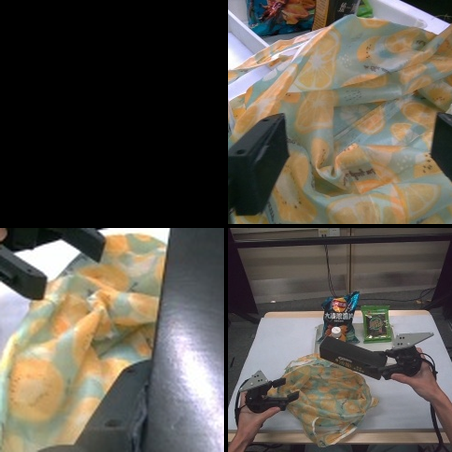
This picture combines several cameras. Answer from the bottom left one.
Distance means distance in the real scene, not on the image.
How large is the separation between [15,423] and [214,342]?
22.1cm

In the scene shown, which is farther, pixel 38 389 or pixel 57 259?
pixel 57 259

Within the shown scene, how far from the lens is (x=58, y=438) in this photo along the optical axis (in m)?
0.299

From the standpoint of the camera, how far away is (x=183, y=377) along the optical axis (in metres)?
0.087

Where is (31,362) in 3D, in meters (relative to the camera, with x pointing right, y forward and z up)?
(-0.054, 0.301, -0.017)

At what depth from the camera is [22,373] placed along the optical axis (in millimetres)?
295

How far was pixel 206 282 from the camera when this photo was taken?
11.1 centimetres

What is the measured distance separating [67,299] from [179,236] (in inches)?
8.87

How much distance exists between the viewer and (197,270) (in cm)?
11.7

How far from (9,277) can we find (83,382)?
0.091m

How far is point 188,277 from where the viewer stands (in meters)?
0.114

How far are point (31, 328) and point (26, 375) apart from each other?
0.035 meters

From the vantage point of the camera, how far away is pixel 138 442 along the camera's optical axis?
7.7 cm

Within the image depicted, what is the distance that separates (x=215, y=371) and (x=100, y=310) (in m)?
0.260

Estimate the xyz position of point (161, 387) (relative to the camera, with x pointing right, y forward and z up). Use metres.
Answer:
(0.011, 0.086, -0.010)

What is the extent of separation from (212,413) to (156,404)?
0.012 m

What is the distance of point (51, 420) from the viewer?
0.301 m

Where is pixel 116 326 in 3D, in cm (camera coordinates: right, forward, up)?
(0.5, 35.5, 1.2)

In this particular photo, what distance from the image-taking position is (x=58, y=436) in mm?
300
